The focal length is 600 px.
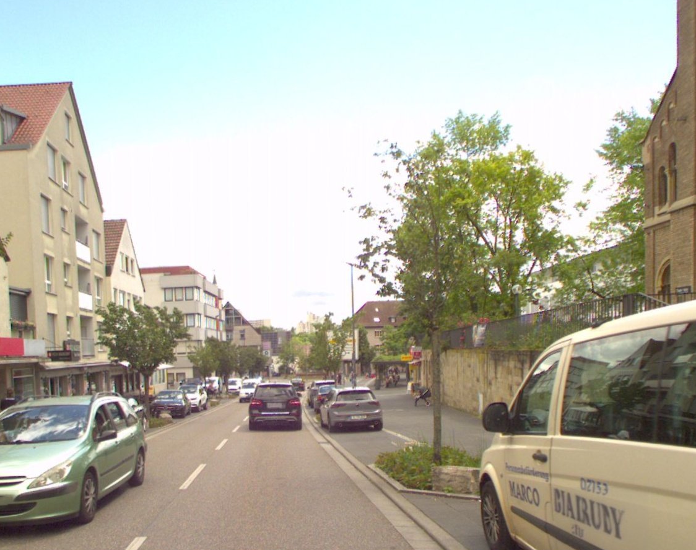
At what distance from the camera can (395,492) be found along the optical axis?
26.9 ft

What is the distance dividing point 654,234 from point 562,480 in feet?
82.7

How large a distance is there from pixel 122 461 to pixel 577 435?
6.34 meters

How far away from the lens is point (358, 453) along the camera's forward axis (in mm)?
13042

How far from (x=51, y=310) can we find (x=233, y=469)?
20.5 meters

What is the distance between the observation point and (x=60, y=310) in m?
28.1

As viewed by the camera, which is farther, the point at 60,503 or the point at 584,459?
the point at 60,503

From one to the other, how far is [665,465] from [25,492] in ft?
19.9

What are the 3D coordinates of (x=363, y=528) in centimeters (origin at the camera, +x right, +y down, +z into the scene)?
(15, 265, 615)

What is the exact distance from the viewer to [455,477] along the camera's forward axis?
8.01m

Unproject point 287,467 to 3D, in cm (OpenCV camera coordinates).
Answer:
(-118, 361, 1102)

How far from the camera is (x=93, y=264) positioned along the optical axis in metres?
34.4

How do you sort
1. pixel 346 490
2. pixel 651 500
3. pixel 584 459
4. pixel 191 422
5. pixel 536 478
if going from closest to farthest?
pixel 651 500
pixel 584 459
pixel 536 478
pixel 346 490
pixel 191 422

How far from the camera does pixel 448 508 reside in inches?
279

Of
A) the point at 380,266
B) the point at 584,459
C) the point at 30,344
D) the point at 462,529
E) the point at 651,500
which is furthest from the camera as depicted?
the point at 30,344

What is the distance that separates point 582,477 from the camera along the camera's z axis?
348 centimetres

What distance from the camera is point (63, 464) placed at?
6.35 m

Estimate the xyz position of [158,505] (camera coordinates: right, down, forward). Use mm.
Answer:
(-2418, 2875, 7034)

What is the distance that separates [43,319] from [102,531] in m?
22.9

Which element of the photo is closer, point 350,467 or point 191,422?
point 350,467

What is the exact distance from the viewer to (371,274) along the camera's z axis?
10516mm

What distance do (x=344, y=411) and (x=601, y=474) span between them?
16159 mm

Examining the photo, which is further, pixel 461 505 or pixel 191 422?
pixel 191 422
